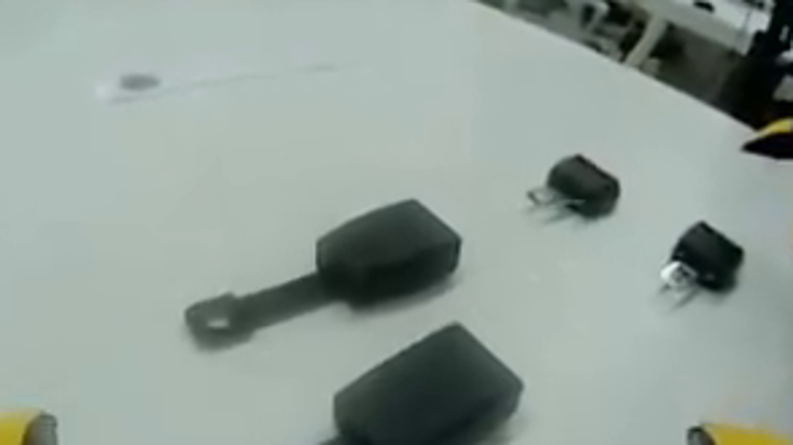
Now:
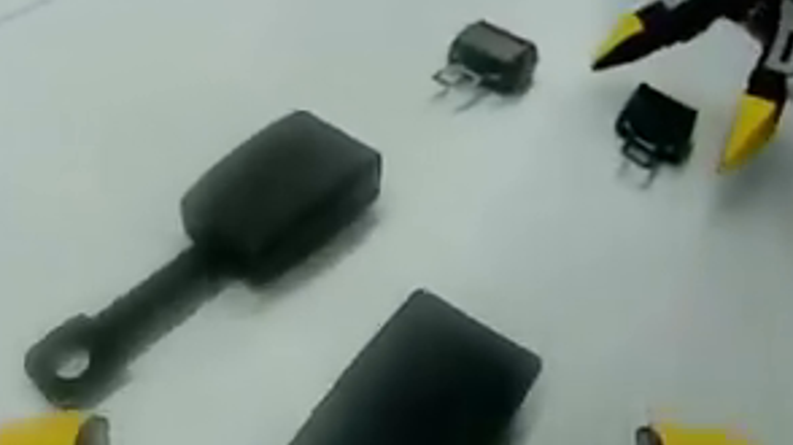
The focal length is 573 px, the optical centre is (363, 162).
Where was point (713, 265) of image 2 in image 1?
[716, 372]
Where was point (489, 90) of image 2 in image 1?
[573, 211]
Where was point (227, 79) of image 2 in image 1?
[371, 169]
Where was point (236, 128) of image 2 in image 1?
[368, 204]
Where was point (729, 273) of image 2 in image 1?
[729, 381]
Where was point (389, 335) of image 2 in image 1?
[426, 344]
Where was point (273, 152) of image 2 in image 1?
[387, 222]
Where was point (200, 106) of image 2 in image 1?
[346, 184]
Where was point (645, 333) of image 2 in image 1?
[632, 404]
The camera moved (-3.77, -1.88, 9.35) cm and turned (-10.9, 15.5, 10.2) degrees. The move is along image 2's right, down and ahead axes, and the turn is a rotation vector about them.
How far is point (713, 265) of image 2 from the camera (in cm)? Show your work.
Match in image 1: (716, 372)
Lens distortion: too large to triangulate
Estimated depth ≈ 25.1 cm
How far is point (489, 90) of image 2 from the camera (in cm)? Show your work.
Match in image 1: (573, 211)
Lens distortion: too large to triangulate
Estimated depth ≈ 35.9 cm
